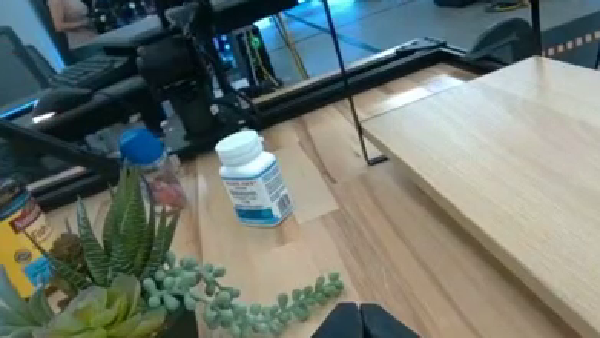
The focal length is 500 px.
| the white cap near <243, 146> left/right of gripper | left |
